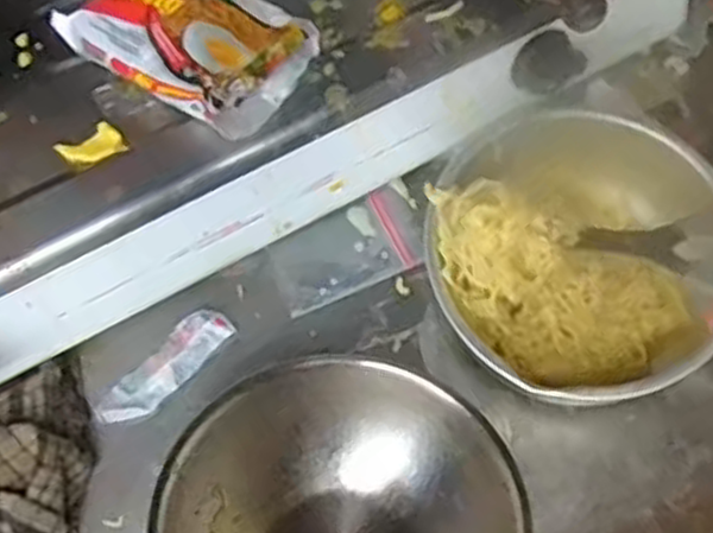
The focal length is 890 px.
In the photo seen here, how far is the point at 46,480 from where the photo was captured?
526 mm

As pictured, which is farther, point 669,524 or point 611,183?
point 611,183

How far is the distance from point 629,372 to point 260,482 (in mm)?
241

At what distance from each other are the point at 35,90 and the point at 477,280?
287 mm

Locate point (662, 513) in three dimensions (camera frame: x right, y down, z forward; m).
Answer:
(0.187, 0.151, 0.536)

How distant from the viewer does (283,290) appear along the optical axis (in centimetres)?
60.8

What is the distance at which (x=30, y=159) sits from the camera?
52.7 centimetres

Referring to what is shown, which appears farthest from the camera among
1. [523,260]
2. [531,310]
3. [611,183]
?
[611,183]

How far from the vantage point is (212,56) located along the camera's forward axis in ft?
1.634

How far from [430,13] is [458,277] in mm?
165

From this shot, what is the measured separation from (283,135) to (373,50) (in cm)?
7.8

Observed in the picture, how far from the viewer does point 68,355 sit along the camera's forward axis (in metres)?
0.586

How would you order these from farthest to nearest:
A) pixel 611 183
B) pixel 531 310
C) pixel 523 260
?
1. pixel 611 183
2. pixel 531 310
3. pixel 523 260

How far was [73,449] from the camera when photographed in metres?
0.547

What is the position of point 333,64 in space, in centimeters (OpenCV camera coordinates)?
(-1.4, -12.3, 54.1)

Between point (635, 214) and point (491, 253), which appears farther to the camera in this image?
point (635, 214)

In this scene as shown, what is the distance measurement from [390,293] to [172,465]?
0.637ft

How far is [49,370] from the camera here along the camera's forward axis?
22.25 inches

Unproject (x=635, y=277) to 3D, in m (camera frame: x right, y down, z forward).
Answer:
(0.186, 0.007, 0.584)

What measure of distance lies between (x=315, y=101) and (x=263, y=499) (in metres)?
0.237

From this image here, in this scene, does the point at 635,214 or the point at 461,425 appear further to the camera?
the point at 635,214

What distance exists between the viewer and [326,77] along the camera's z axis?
0.537m

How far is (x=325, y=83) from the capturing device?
53.7 centimetres
